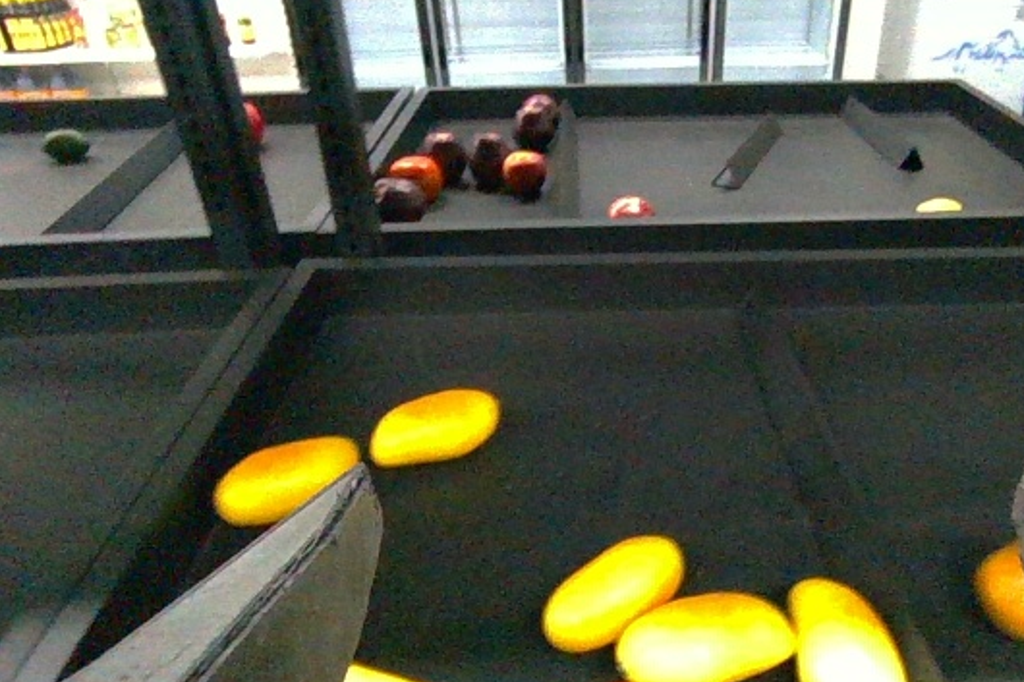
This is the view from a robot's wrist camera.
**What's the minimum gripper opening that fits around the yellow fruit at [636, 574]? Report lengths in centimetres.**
5.1 centimetres

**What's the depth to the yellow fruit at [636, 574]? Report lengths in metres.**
0.563 metres

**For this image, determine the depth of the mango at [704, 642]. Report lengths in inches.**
20.1 inches

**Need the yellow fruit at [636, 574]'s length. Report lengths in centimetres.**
11.7 centimetres

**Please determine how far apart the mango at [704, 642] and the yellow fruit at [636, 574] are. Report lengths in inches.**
2.9 inches

